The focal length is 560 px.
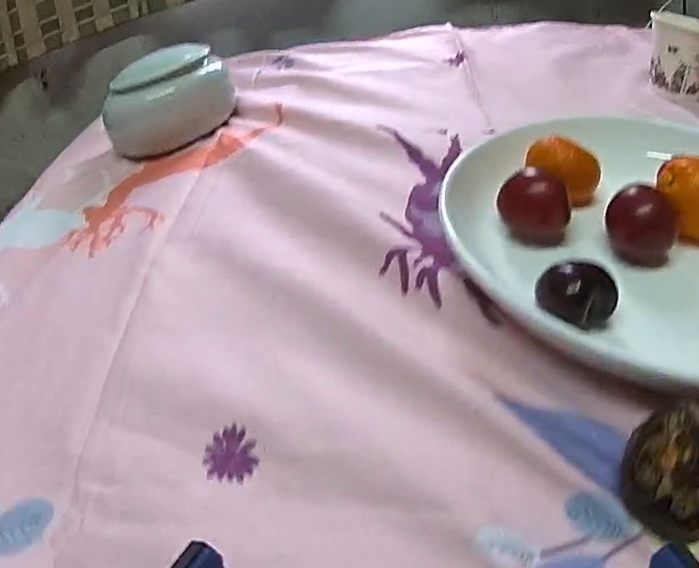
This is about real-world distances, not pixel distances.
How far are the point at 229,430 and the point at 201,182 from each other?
10.21 inches

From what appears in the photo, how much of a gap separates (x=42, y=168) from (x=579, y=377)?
1380 millimetres

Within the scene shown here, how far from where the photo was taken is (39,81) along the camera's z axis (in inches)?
44.30

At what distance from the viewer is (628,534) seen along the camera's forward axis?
156 mm

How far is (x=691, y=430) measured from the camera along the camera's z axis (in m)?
0.151

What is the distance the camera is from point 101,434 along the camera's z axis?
0.781 ft

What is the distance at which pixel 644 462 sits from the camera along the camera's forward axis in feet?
0.517

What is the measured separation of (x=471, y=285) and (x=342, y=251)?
0.084 m

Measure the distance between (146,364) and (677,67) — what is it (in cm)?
51.1

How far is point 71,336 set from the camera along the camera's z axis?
30.3 centimetres

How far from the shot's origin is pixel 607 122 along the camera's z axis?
1.146 ft

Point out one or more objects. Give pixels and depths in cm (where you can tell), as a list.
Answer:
- pale lidded bowl (168, 102): 48.9 cm
- white plate (670, 351)
- paper cup (684, 54): 42.8 cm

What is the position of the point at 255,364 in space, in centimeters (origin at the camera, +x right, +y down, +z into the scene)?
(-4.4, 3.7, 25.6)

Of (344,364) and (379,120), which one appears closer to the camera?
(344,364)

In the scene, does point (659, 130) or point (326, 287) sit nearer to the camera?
point (326, 287)

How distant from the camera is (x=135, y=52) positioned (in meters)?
1.117

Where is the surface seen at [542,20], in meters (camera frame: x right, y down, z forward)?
(0.396, -0.607, 1.092)

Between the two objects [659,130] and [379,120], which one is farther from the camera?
[379,120]
